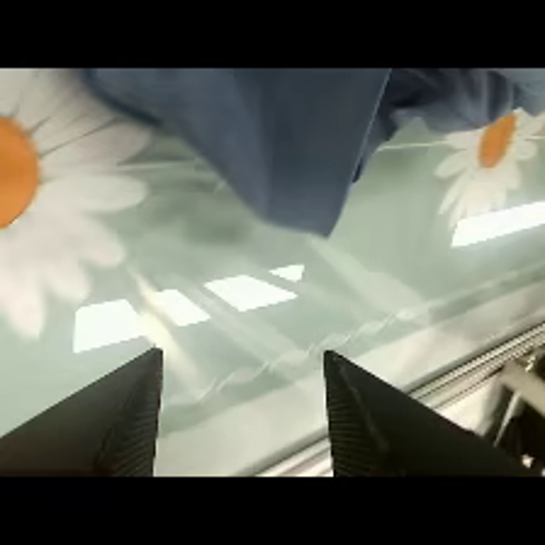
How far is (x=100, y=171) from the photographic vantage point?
0.21 meters

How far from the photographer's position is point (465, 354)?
0.47 m

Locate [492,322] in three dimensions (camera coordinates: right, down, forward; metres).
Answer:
(0.195, 0.033, 0.477)

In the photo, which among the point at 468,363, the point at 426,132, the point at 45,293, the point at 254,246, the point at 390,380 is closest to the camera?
the point at 45,293

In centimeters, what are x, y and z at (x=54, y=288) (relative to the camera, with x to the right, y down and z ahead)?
(-7.2, 0.2, 21.2)

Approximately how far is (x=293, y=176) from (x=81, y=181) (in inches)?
3.79

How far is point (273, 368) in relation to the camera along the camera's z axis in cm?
31.2

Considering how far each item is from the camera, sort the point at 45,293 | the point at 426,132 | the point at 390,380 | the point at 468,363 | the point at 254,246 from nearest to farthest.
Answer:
1. the point at 45,293
2. the point at 254,246
3. the point at 426,132
4. the point at 390,380
5. the point at 468,363

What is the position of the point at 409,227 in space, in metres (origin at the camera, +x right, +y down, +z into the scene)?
(0.092, -0.032, 0.345)

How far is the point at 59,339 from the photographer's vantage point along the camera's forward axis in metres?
0.22

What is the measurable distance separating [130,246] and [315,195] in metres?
0.09

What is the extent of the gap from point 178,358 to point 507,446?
0.44 m

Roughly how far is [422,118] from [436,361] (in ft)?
0.65

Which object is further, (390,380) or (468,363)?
(468,363)

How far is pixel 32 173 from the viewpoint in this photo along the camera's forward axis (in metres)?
0.19

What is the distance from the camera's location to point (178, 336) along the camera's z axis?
259mm

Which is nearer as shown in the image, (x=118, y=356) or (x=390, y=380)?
(x=118, y=356)

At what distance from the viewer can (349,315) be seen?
0.34 metres

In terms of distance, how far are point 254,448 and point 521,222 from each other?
0.27m

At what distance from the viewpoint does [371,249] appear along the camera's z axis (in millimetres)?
329

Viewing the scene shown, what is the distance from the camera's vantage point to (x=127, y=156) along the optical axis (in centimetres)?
21.3

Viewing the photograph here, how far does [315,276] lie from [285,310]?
0.079ft

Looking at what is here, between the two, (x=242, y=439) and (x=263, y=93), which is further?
(x=242, y=439)
